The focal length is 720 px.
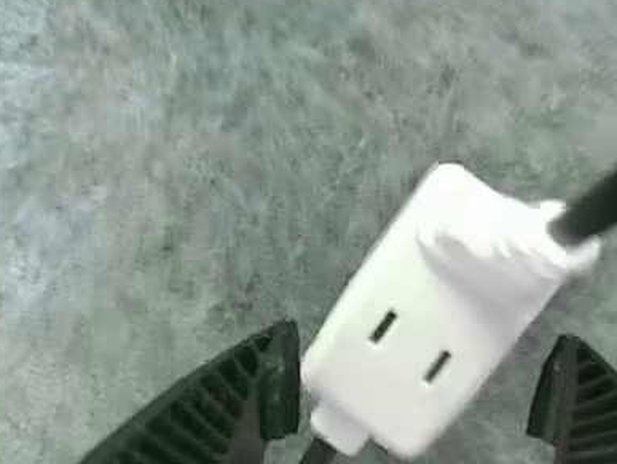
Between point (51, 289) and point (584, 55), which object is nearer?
point (584, 55)

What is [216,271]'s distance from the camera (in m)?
0.156

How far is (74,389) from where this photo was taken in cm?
16.4

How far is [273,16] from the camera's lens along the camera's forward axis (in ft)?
0.487

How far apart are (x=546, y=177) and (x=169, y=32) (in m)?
0.083

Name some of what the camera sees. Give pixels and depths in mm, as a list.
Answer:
- white outlet socket (440,313): 121 mm

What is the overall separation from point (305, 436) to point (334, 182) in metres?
0.055

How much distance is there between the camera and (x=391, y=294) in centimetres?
11.9

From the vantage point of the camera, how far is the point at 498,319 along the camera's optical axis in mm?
121

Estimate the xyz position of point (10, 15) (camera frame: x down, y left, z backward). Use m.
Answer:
(-0.046, 0.064, -0.157)

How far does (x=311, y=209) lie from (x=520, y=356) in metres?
0.052

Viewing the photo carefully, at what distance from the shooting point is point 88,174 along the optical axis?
6.26 inches

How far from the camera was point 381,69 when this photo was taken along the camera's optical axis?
0.146m

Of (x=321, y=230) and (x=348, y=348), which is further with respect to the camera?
(x=321, y=230)

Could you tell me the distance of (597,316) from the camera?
14.4 cm

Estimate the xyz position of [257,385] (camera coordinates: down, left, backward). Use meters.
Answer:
(0.024, 0.008, -0.112)
